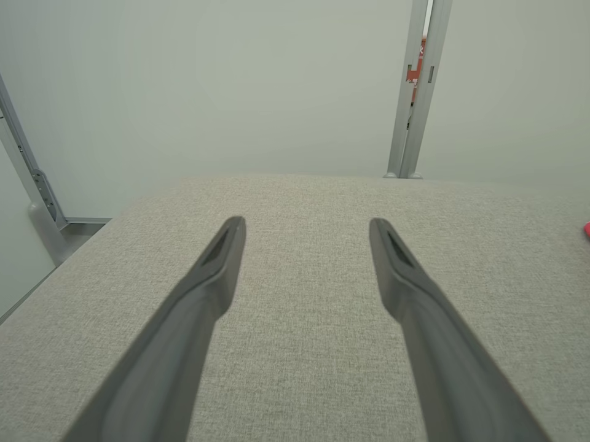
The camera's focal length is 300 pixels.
Q: By how much does the camera's distance to the spot at (101, 181) exceed its distance to the spot at (438, 321)? Reply in plain English.
A: The depth of the spot at (101, 181) exceeds that of the spot at (438, 321) by 77.2 cm.
Q: In terms of distance from the camera, does the spot at (110, 251) exceed the spot at (359, 397)?
A: Yes.
Q: For the log: distance between the spot at (101, 181) and the spot at (359, 397)? Reply in plain English.
A: Taking depth into account, the spot at (101, 181) and the spot at (359, 397) are 90.1 cm apart.
